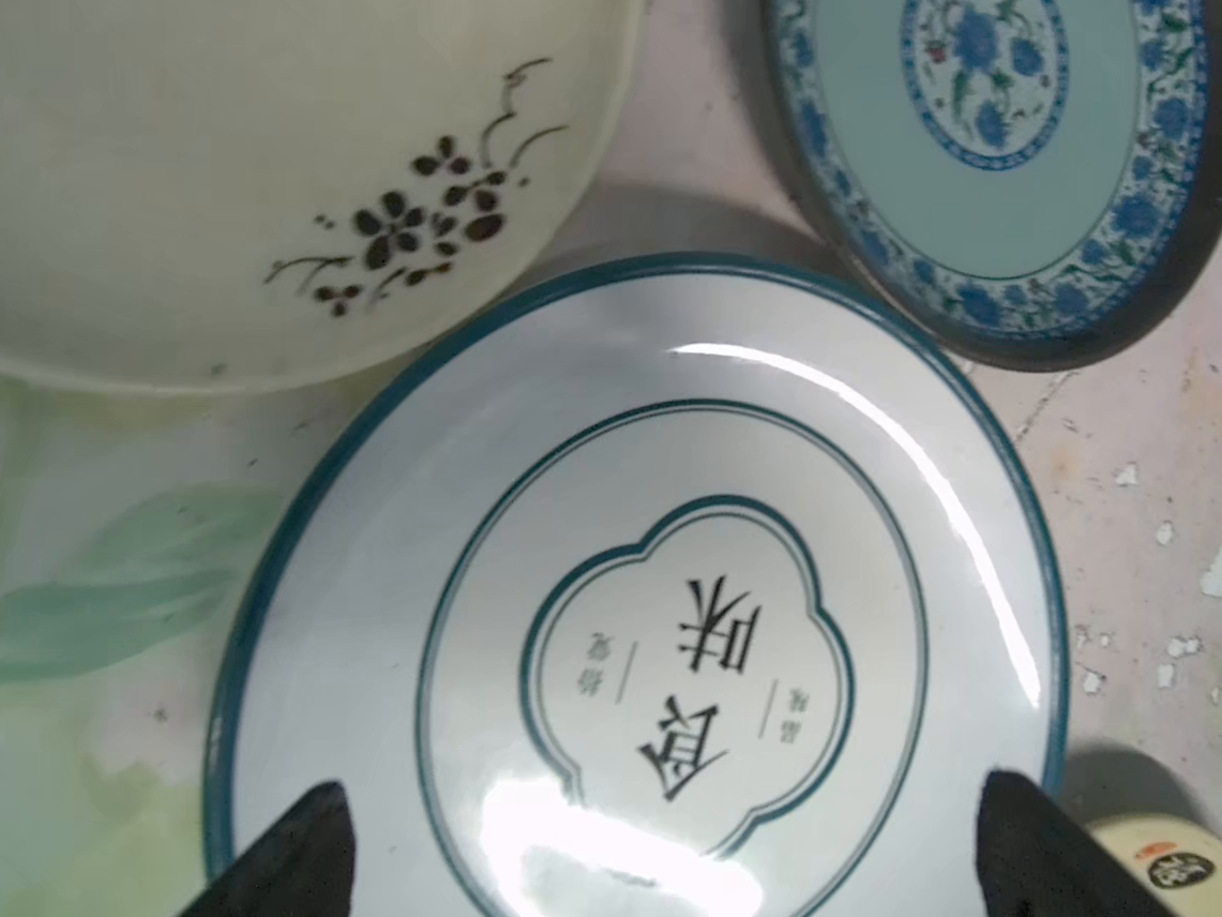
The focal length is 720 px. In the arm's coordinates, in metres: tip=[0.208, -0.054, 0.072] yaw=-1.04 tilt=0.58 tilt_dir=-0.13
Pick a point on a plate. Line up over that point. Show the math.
Plate: at (651, 629)
Going straight down, the gripper lands at: (560, 626)
Error right in the picture ≈ 0.020 m
Error up in the picture ≈ -0.003 m
Picture right, in the arm's axes = (cos(yaw), sin(yaw)) = (cos(-1.04), sin(-1.04)) = (0.506, -0.862)
Picture up, in the arm's axes = (-sin(yaw), cos(yaw)) = (0.862, 0.506)
Move = error right × picture right + error up × picture up = 0.020 × (0.506, -0.862) + (-0.003) × (0.862, 0.506) = (0.008, -0.019) m
New position = tip + move = (0.208, -0.054) + (0.008, -0.019) = (0.216, -0.073) m
Length of the move = √(0.008² + (-0.019)²) = 0.021 m
Lined up before the move (within 0.02 m)? 0.021 ≥ 0.02, so no
